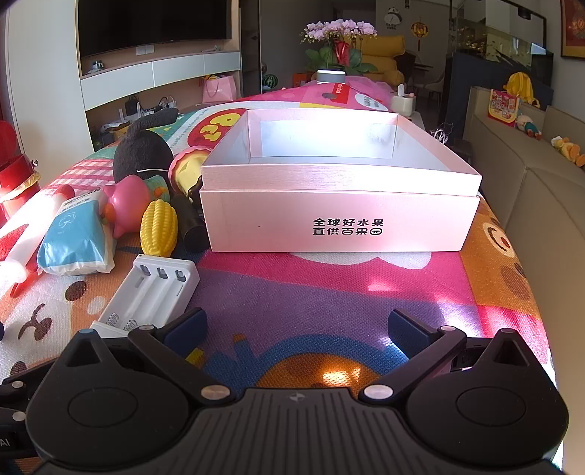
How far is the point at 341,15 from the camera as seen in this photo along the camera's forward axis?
14.552 feet

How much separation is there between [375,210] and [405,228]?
1.14 inches

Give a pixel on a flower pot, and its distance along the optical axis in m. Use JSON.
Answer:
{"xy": [339, 44], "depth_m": 1.149}

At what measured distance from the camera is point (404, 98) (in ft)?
3.67

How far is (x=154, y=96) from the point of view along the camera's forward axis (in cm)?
182.7

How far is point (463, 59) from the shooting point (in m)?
1.52

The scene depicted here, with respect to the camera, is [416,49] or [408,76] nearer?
[408,76]

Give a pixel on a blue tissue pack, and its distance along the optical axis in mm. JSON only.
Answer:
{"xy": [76, 233], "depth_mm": 160}

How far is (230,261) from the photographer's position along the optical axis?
19.4 cm

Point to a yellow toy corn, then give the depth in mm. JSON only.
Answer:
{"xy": [158, 228], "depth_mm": 186}

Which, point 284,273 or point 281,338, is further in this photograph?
point 284,273

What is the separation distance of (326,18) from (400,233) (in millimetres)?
5841

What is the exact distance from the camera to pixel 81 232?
161mm

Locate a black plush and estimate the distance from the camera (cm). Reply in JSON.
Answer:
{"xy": [143, 152], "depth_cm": 23.1}

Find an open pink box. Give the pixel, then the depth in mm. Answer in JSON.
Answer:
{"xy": [341, 215], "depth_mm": 184}

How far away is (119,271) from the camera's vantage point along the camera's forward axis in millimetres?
183

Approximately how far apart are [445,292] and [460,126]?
2.30m

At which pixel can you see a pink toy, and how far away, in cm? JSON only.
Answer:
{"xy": [126, 203], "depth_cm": 19.6}

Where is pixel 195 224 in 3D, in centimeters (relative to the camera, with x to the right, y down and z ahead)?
(-7.3, -1.0, 19.9)

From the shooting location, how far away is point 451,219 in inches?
7.14

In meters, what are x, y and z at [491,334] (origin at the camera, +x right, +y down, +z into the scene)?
(0.125, 0.060, 0.132)

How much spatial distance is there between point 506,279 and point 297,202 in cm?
18.0

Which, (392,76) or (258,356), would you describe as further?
(392,76)
